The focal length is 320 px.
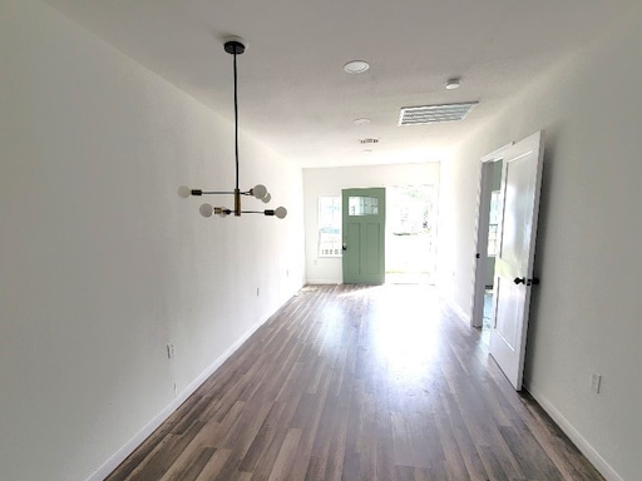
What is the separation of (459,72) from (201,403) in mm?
3207

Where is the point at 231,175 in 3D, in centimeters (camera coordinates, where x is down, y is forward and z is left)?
(-69, 351, 97)

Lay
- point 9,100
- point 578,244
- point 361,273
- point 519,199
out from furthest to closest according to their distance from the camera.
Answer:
point 361,273 → point 519,199 → point 578,244 → point 9,100

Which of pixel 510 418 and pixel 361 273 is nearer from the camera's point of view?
pixel 510 418

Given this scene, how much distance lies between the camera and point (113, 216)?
194 centimetres

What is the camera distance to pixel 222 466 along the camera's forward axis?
1.88m

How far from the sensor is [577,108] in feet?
7.09

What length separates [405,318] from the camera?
462cm

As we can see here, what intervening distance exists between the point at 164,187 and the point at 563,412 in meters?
3.25

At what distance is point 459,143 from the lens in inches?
197

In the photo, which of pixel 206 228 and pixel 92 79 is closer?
pixel 92 79

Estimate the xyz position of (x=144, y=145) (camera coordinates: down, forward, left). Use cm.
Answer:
(-64, 222, 120)

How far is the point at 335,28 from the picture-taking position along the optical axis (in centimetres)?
179

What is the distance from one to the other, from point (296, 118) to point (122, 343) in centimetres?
261

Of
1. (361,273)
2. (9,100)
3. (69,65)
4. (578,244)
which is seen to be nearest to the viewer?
(9,100)

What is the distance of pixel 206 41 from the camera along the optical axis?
6.30 ft

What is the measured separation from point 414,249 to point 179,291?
256 inches

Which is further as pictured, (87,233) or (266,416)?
(266,416)

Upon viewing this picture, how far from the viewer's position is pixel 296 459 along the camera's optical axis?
1937 mm

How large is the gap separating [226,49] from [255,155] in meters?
2.38

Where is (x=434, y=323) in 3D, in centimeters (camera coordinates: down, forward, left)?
(115, 439, -154)

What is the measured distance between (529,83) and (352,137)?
2.07 metres

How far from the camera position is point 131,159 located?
209cm
